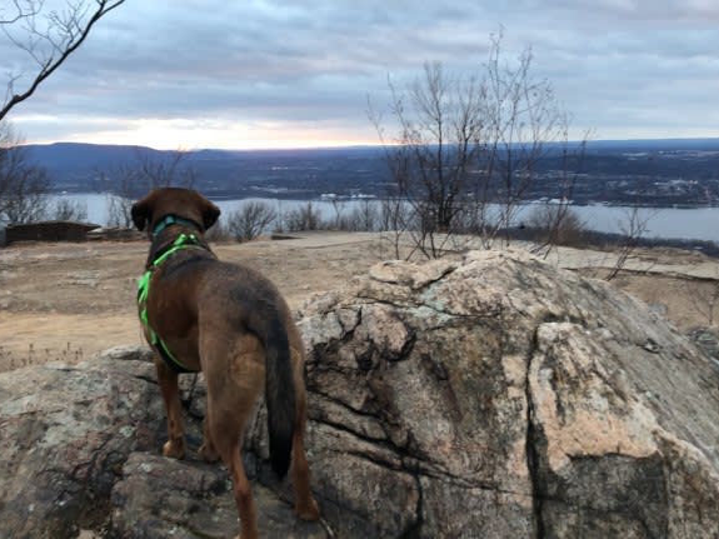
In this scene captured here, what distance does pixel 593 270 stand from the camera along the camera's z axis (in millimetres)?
12917

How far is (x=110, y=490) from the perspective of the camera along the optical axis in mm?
3538

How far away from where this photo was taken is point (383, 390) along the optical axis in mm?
3509

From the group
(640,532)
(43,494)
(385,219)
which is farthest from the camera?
(385,219)

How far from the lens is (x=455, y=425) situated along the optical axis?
326 centimetres

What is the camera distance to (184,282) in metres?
3.32

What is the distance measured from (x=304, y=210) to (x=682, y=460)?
2602 cm

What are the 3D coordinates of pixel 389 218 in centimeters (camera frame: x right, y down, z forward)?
(58, -100, 1269)

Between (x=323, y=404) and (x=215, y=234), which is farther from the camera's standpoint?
(x=215, y=234)

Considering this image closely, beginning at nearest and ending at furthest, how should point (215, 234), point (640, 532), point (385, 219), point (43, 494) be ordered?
point (640, 532) → point (43, 494) → point (385, 219) → point (215, 234)

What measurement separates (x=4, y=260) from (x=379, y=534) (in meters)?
16.8

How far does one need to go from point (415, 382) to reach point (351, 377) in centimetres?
39

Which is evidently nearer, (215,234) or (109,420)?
(109,420)

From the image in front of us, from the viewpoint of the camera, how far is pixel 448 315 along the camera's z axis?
12.0ft

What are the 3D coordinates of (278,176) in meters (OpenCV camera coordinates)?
(-5.64, -6.42, 45.02)

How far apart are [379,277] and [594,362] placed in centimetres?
146

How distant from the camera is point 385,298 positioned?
3.94 meters

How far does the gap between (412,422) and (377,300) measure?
2.79 ft

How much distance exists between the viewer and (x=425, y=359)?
11.5 ft

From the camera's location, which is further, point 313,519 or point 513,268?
point 513,268

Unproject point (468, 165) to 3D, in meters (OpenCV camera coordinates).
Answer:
(1.63, -1.55, 9.77)

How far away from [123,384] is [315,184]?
105ft

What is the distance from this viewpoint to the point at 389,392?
3.49m
